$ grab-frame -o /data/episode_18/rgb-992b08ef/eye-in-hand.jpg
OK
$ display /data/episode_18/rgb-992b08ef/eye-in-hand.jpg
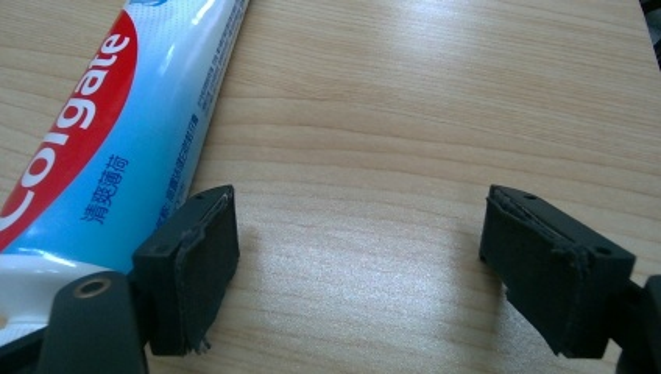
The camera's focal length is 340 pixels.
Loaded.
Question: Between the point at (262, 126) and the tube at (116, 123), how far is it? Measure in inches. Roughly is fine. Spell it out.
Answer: two inches

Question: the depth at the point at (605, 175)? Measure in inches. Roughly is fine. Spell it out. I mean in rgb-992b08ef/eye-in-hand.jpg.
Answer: five inches

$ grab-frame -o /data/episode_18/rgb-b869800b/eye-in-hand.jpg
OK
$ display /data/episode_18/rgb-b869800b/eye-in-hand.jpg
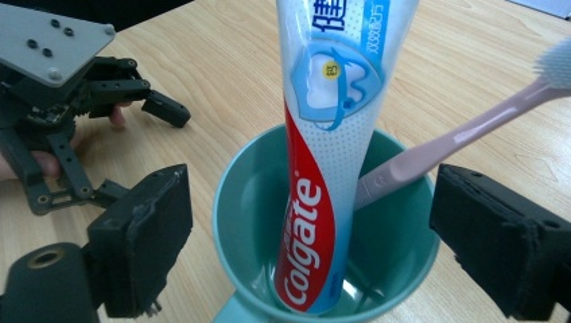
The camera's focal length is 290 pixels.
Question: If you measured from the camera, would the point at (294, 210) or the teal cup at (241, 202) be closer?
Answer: the point at (294, 210)

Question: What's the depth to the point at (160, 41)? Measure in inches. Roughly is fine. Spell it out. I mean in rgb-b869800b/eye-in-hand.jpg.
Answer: fifteen inches

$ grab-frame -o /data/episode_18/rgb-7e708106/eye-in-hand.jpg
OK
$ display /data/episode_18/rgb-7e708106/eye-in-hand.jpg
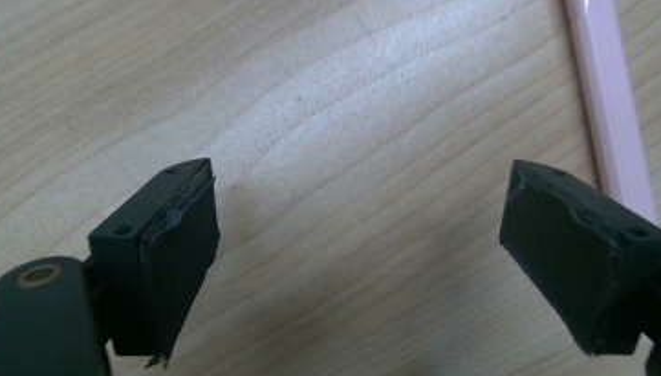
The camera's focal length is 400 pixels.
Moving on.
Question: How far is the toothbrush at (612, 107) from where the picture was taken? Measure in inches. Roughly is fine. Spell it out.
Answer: five inches

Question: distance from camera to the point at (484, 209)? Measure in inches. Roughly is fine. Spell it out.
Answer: five inches

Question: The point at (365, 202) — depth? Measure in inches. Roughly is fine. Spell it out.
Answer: five inches

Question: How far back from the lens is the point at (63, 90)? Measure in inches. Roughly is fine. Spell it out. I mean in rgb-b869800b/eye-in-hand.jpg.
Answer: seven inches

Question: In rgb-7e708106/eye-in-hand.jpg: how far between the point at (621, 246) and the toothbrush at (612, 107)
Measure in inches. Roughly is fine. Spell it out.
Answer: three inches

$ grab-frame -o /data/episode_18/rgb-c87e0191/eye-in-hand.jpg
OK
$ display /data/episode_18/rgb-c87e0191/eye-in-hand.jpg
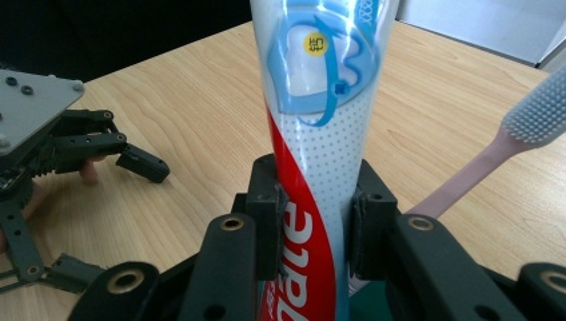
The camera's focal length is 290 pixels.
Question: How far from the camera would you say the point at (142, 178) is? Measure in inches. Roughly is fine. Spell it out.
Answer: ten inches

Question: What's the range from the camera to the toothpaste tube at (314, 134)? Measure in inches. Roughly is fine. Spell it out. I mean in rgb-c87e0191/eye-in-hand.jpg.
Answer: three inches

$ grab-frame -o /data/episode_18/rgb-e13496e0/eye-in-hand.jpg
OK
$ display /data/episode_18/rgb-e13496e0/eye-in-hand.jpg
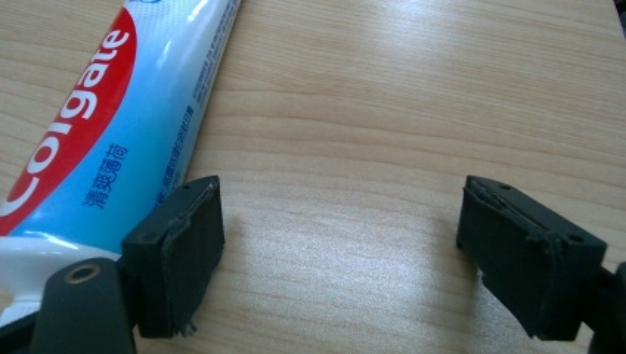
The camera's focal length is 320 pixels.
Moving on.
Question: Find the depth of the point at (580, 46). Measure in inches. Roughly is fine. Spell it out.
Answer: six inches

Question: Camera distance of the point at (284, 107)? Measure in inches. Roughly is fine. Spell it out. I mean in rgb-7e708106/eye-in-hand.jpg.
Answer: five inches

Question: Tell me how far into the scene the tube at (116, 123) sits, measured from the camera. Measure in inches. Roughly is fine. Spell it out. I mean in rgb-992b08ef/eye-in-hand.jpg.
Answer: four inches

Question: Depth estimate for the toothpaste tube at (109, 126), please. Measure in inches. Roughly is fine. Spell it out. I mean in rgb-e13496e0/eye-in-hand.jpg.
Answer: three inches

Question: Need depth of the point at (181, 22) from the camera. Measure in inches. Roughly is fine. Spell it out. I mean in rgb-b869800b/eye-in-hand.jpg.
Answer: sixteen inches

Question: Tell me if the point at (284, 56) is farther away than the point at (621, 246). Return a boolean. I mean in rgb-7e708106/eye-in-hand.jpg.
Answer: true

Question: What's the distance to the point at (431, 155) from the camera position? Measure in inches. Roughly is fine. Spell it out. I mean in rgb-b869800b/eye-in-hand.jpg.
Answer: four inches

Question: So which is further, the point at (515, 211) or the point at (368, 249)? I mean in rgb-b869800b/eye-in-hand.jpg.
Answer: the point at (368, 249)

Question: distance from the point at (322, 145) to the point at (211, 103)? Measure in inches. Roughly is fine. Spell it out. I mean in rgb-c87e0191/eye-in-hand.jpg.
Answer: eleven inches

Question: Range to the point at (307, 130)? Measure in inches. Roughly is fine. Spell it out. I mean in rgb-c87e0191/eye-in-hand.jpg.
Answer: three inches

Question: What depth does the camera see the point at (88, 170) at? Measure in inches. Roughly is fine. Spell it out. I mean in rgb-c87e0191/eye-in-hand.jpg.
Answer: ten inches

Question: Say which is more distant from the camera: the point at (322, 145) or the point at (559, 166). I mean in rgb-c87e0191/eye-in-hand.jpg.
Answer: the point at (559, 166)

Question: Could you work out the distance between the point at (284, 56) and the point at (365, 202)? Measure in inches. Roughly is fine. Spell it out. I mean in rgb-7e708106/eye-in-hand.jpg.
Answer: two inches

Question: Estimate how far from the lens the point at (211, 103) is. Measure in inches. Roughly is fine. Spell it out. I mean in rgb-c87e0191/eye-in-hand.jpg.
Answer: thirteen inches

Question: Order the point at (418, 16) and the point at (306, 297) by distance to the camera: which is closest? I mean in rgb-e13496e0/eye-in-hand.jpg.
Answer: the point at (306, 297)

